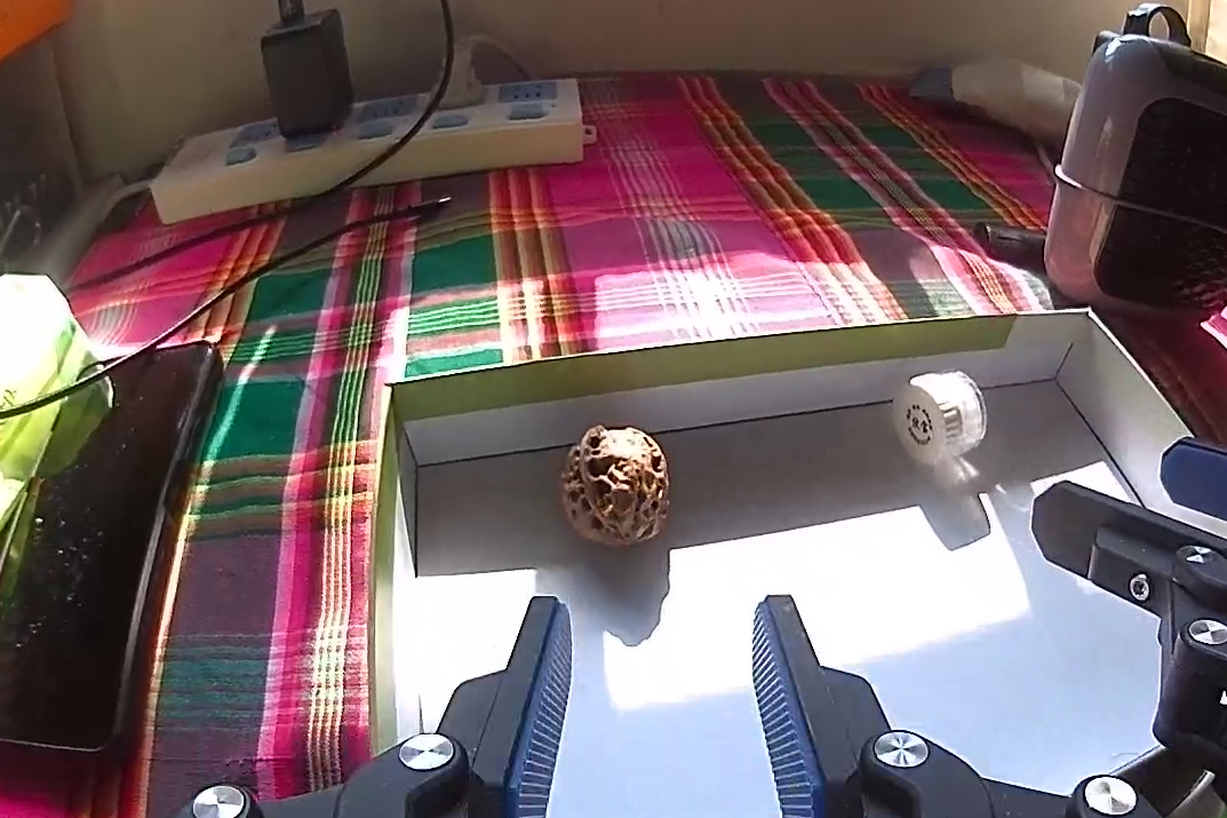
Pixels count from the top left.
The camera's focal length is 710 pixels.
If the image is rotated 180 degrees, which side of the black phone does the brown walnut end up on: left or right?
Left.

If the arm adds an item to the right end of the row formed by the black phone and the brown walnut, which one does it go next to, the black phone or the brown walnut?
The brown walnut.

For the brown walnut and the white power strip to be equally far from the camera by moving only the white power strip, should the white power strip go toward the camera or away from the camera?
Toward the camera.

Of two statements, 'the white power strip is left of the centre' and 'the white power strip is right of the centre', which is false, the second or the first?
The second.

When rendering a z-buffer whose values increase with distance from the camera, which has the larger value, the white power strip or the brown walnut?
The white power strip.

